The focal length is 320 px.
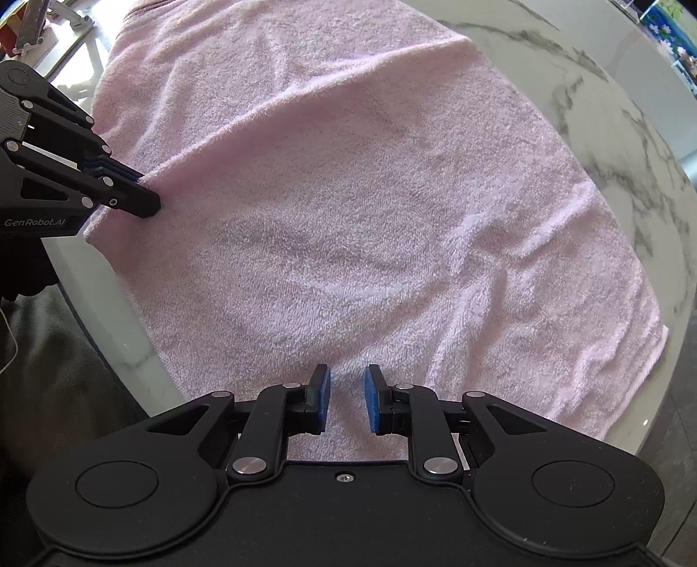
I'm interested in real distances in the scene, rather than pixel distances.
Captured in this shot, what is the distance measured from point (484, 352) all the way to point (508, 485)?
104mm

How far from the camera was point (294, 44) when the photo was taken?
0.168 m

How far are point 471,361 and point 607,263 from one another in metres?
0.118

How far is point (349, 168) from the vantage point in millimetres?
155

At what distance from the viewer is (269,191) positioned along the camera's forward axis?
15.2cm

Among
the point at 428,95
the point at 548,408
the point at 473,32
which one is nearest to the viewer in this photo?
the point at 548,408

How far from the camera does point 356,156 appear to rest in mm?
156

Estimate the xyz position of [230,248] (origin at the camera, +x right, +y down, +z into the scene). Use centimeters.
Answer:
(-5.6, -2.2, 14.9)

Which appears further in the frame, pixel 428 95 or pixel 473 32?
pixel 473 32

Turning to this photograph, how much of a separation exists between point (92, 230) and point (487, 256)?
0.216 m

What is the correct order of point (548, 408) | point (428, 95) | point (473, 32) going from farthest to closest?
point (473, 32), point (428, 95), point (548, 408)

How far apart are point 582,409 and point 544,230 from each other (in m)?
0.105

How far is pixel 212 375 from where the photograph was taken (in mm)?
140

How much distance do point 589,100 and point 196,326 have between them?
14.06 inches

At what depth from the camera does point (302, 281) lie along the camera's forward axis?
147mm

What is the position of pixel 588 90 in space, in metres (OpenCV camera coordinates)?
(0.229, -0.194, 0.199)

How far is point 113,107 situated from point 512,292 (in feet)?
0.973

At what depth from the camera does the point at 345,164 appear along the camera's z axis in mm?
155

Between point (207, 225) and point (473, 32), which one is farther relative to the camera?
point (473, 32)

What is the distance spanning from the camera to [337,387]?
0.462 ft

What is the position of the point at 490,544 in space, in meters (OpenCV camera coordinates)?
(0.022, 0.038, 0.035)

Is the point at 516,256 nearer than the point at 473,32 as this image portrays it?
Yes

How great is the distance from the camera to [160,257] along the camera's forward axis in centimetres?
14.9
